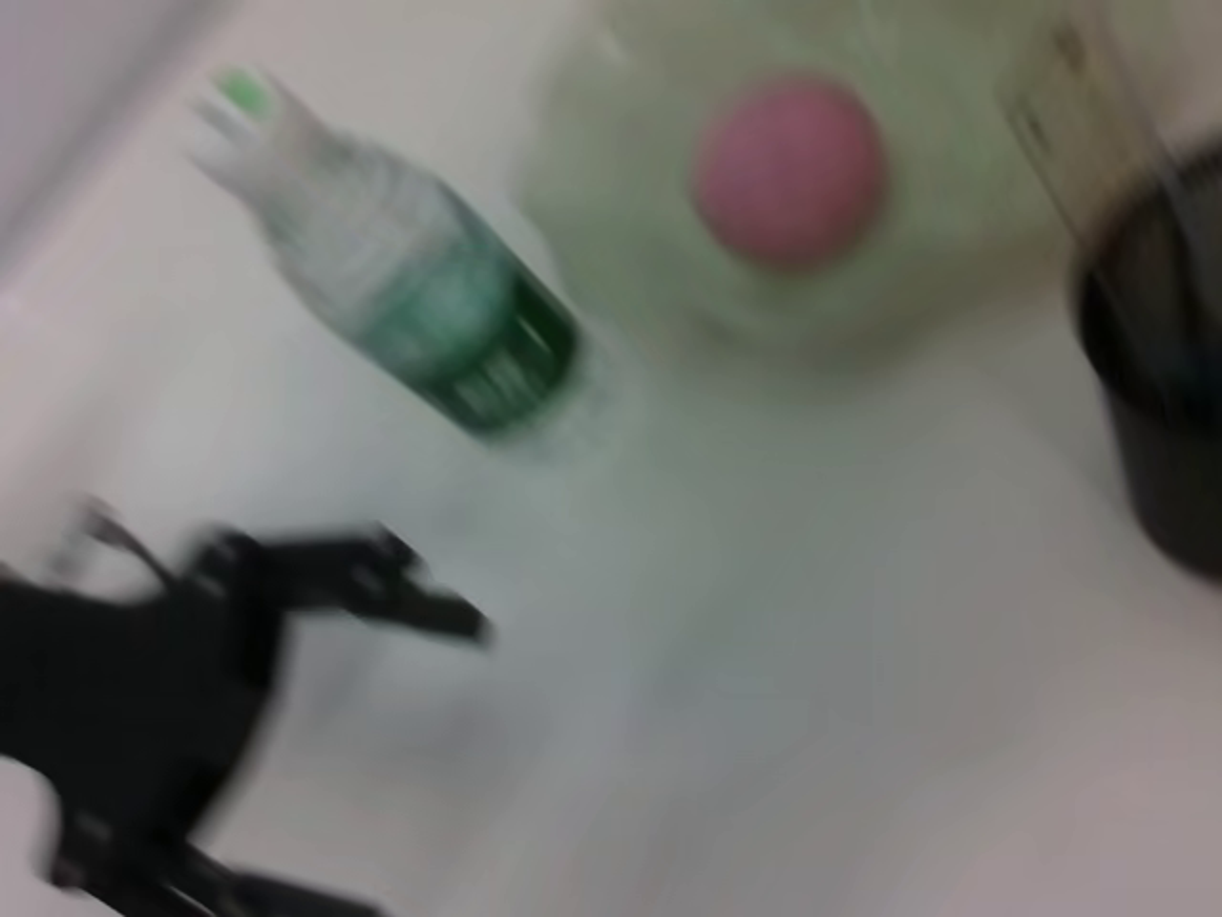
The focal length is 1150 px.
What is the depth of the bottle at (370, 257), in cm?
35.2
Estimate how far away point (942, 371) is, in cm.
37.3
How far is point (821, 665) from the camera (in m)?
0.348
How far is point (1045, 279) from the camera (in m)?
0.371
